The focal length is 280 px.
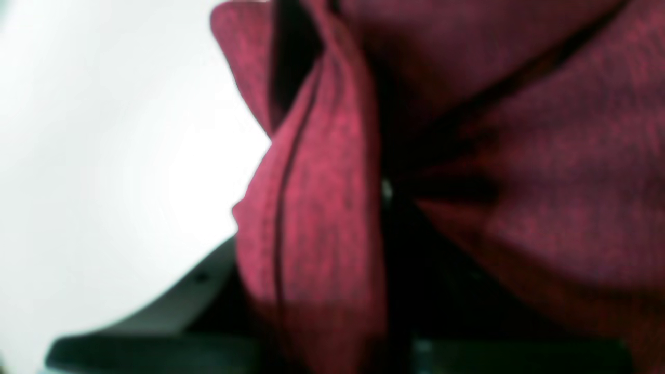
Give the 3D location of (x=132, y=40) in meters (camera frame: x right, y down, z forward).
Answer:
(-0.119, -0.087, 0.162)

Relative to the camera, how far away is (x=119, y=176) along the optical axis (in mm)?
177

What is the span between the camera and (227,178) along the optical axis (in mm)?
142

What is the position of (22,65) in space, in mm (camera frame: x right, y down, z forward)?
(-245, -97, 213)

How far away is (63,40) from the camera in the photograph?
0.189 meters

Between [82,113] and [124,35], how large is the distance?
0.065 metres

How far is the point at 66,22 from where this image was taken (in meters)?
0.185

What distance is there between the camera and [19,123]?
0.222 m

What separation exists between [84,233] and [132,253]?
0.180 ft

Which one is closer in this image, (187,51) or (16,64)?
(187,51)

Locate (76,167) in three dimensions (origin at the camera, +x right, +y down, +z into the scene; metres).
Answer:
(-0.184, -0.016, 0.196)

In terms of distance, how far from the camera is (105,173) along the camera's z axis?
18.2cm

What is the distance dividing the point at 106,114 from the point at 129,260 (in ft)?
0.309

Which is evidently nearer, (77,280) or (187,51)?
(187,51)

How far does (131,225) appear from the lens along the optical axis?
17.7 cm

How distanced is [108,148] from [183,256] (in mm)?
89

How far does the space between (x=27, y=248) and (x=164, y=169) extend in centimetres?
19.8

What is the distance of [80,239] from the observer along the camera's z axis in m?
0.202

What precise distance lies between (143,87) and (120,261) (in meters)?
0.113

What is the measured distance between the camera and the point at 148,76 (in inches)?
6.25
